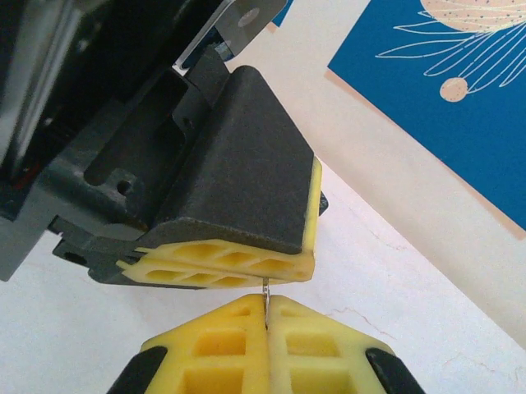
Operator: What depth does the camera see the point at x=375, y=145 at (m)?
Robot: Looks like 0.560 m.
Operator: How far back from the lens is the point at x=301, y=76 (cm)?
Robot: Roughly 60.5 cm.
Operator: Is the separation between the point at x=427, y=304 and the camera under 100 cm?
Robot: yes
